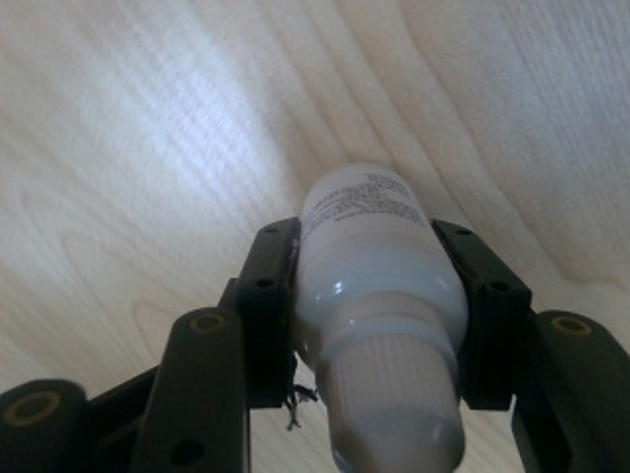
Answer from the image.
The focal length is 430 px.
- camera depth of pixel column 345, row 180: 106mm
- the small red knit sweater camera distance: no small red knit sweater visible
